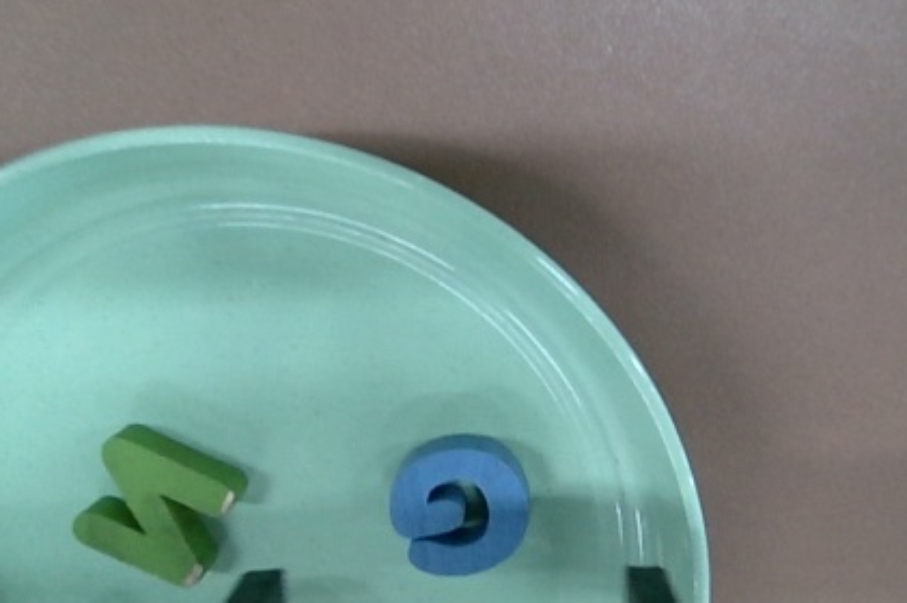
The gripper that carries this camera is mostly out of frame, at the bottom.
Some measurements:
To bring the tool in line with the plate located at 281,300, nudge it left.
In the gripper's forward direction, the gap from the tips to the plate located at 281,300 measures 2.4 cm.
